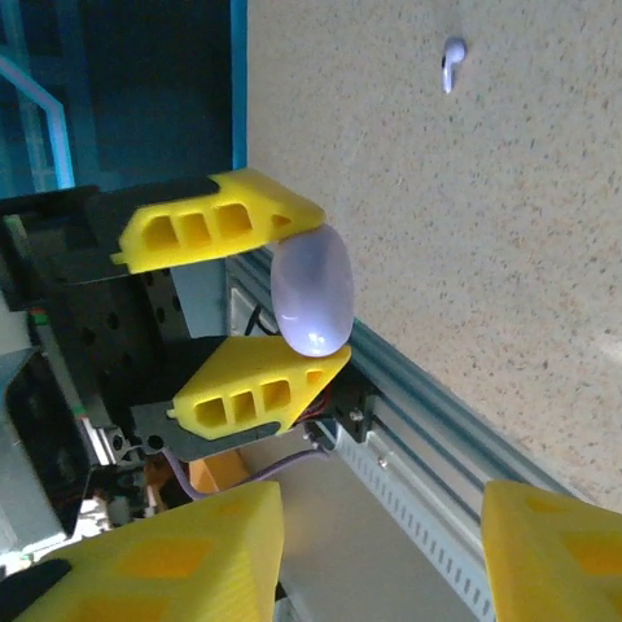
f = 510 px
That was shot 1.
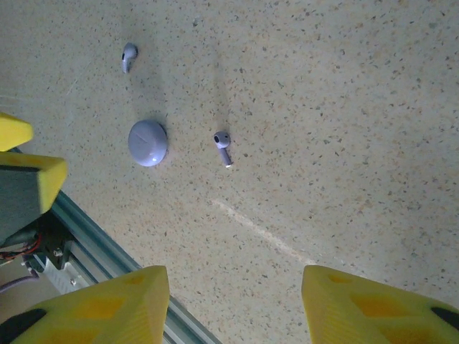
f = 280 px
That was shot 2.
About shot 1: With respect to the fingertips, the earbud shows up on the right side of the frame.
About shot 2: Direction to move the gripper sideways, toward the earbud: left.
